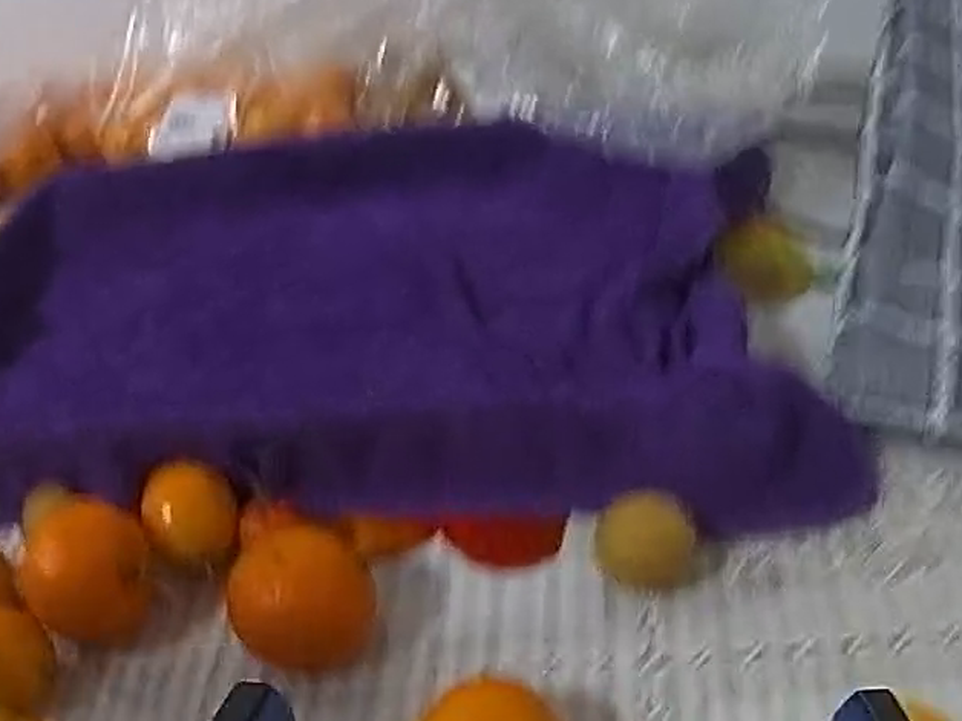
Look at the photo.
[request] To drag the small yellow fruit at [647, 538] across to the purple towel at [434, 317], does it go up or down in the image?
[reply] up
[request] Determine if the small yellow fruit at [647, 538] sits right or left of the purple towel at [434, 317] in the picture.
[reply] right
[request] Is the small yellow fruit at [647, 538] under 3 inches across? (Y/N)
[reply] Y
